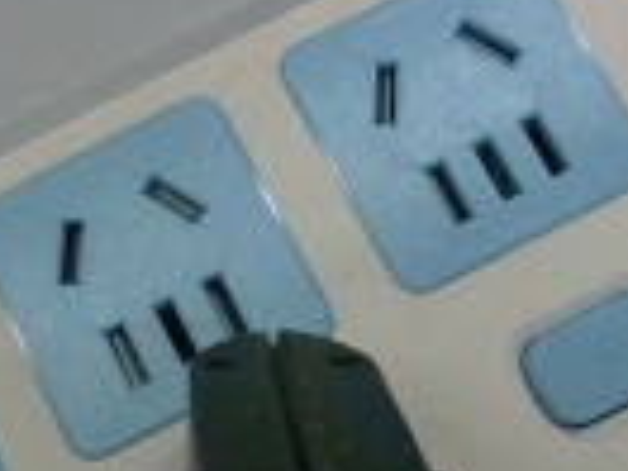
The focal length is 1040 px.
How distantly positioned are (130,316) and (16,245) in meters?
0.016

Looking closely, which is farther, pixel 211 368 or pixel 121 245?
pixel 121 245

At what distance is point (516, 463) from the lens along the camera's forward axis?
0.117 m

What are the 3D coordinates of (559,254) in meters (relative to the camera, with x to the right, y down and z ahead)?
(0.028, 0.002, 0.124)

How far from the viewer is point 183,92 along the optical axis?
5.04 inches

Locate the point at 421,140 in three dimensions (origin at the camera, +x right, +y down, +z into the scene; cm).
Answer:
(1.2, -1.1, 12.7)

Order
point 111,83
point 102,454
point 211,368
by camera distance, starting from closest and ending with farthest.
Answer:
point 211,368 → point 102,454 → point 111,83

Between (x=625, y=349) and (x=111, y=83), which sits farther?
(x=111, y=83)

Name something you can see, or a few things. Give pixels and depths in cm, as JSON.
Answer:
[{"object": "blue switch", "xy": [606, 354], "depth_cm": 12.0}, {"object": "power strip", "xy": [135, 397], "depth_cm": 11.7}]

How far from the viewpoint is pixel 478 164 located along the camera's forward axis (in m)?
0.126

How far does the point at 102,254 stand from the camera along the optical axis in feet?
0.397

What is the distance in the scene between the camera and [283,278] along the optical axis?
0.121 m

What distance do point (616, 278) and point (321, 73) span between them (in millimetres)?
42

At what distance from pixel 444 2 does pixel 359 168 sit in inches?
0.93

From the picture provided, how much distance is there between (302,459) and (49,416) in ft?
0.150

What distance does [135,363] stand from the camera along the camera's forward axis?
11.8cm

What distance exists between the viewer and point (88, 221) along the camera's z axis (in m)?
0.122

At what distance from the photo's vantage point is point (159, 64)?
0.160 m
